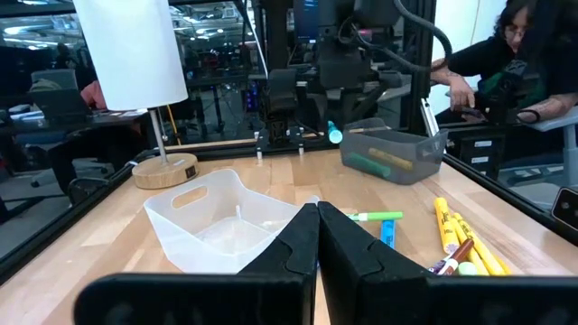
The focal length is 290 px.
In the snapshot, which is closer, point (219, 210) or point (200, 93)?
point (219, 210)

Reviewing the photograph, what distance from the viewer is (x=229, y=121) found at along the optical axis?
3.33 meters

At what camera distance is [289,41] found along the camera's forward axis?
0.64 metres

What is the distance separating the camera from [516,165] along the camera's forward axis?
4.437ft

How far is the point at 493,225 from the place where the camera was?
16.23 inches

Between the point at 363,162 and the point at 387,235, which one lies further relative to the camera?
the point at 363,162

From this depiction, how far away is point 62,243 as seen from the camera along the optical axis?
1.442ft

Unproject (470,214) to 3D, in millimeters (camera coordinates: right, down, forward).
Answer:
(273, 74, 443)

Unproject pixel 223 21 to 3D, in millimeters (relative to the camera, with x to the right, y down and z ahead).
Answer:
(-754, -1604, 3226)

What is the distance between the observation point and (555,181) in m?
1.48

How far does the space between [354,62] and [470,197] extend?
309mm

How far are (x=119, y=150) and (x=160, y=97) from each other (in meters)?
1.94

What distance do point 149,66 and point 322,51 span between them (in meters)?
0.34

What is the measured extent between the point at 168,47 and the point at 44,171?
3692mm

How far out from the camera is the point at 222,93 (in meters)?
3.22

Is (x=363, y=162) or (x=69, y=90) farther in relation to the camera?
(x=69, y=90)

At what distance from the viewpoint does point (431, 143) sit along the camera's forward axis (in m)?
0.53
